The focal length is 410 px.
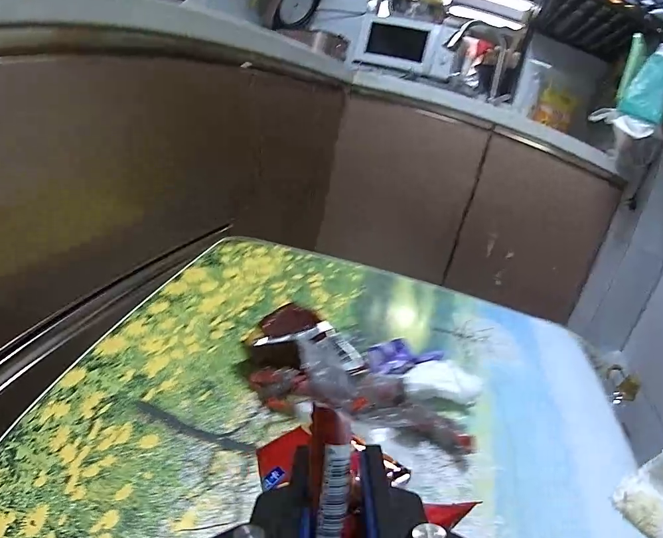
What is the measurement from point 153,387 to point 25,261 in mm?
215

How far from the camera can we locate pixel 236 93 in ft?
2.150

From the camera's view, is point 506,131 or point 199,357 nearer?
point 199,357

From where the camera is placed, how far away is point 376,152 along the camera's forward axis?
49.15 inches

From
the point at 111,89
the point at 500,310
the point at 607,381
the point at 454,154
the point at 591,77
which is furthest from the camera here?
the point at 591,77

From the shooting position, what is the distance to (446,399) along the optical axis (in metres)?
0.371

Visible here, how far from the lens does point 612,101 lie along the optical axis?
121.5cm

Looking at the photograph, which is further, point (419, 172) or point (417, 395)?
point (419, 172)

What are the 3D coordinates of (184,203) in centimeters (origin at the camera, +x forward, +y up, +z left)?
(62.7, 11.2, 23.4)

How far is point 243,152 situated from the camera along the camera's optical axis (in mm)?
756

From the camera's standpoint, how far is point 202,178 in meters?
0.651

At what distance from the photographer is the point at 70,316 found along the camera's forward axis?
426 millimetres

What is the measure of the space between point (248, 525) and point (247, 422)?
241 mm

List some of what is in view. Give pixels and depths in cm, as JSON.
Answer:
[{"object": "bag", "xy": [654, 499], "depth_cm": 14.0}, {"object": "red snack wrapper", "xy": [328, 486], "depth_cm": 7.8}]

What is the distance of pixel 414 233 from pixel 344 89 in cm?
50.6

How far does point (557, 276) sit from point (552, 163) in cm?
36.8

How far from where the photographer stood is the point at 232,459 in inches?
10.35

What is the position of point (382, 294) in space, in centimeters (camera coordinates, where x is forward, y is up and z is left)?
(55.2, -3.4, -6.9)
